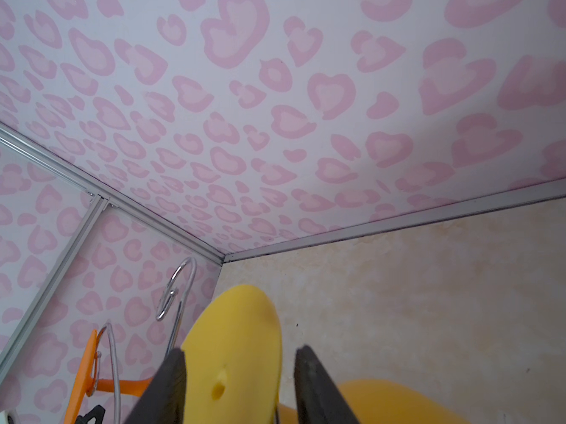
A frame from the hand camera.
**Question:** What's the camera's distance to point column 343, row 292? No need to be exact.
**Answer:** It's 51 centimeters away.

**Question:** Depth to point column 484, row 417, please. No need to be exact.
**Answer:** 32 centimeters from the camera.

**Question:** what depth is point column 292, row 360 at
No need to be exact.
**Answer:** Close to 51 centimeters.

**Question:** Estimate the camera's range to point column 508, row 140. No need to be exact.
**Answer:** Point column 508, row 140 sits about 37 centimeters away.

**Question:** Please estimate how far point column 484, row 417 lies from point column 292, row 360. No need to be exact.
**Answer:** I get 27 centimeters.

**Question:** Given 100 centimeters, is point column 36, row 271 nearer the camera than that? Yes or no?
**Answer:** Yes.

